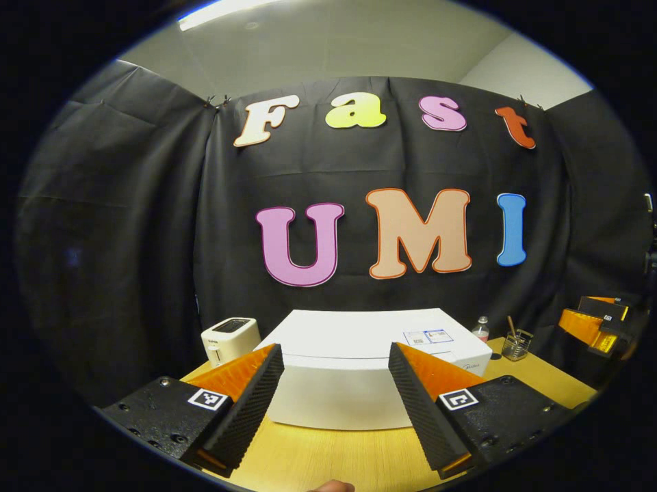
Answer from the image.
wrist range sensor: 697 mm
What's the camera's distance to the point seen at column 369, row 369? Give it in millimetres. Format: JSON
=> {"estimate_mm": 257}
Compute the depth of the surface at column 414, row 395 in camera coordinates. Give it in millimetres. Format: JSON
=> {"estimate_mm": 78}
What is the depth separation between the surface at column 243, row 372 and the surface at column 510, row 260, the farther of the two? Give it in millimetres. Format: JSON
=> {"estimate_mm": 462}
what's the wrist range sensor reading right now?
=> 697 mm
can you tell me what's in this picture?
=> a fisheye view past two black and orange gripper jaws shows a big white box on a yellowish wooden table, with colorful letters spelling "fast umi" on a black curtain behind it.
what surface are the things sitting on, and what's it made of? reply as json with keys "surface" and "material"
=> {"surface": "table", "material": "wood"}
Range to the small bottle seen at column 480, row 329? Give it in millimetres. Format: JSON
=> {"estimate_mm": 491}
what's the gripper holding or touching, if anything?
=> a big white box is between the jaws, though it's not clear if they're actually touching it.
